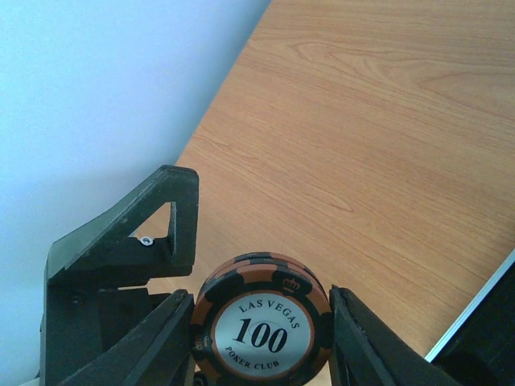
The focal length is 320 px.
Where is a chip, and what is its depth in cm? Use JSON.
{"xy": [261, 319], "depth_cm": 8.4}
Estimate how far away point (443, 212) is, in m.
0.31
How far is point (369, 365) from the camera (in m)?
0.06
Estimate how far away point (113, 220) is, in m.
0.13
